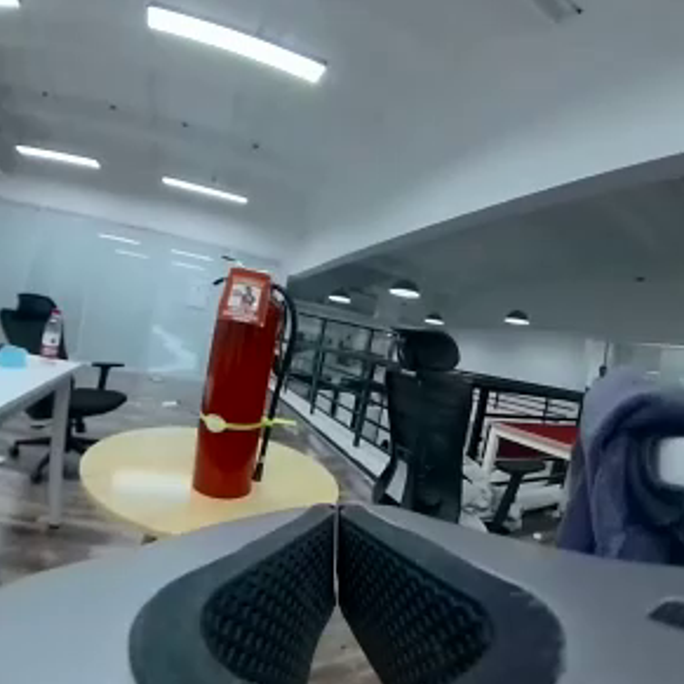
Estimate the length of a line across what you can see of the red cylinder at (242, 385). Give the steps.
Physical size ≈ 11.8 cm
Endpoints: (208, 379), (265, 389)
Apparent size = √((265 − 208)² + (389 − 379)²) = 58 px
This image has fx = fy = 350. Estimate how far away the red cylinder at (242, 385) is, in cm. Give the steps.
Distance = focal length × physical size / apparent size = 350 × 11.8 / 58 = 71.2 cm
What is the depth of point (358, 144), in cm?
438.7
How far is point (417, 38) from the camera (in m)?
2.47
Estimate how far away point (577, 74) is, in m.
1.67
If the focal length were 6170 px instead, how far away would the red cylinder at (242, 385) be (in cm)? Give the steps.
Distance = focal length × physical size / apparent size = 6170 × 11.8 / 58 = 1255.3 cm
